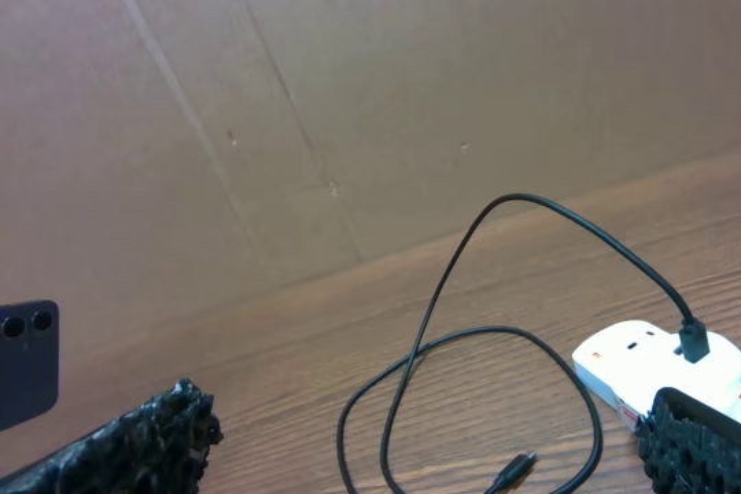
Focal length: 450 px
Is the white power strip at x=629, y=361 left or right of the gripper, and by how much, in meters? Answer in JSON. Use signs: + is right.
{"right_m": 0.126}
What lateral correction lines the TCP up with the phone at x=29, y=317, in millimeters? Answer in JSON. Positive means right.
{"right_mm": -253}
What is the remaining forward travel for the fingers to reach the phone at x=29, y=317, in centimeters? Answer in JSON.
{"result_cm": 15.7}
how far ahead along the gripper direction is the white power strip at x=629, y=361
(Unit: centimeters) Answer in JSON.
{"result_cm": 16.0}
